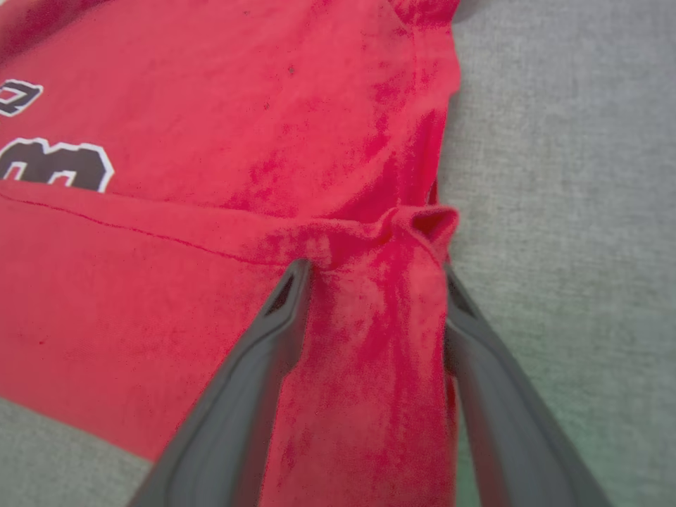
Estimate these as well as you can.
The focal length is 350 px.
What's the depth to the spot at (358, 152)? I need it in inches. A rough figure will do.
5

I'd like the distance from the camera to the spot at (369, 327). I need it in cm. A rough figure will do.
10

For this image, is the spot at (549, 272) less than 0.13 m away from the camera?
yes

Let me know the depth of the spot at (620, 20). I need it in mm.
123

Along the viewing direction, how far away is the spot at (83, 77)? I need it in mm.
181

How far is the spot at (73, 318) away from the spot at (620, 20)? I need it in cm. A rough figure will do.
24

